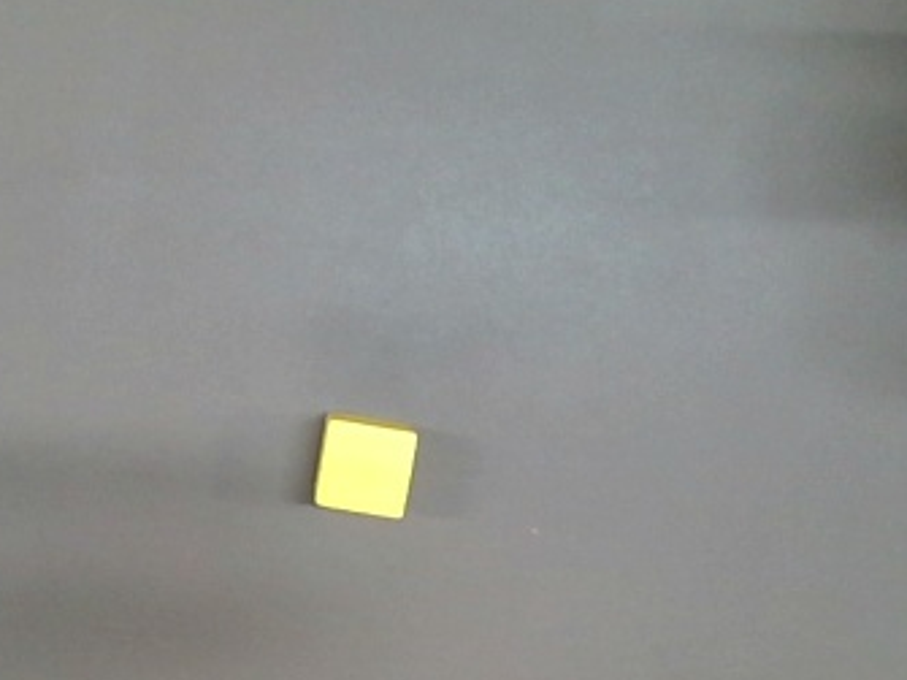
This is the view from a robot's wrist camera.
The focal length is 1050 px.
Tell me how wide the yellow block at (364, 470) is. I need it in inches. Return JSON. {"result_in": 2.2}
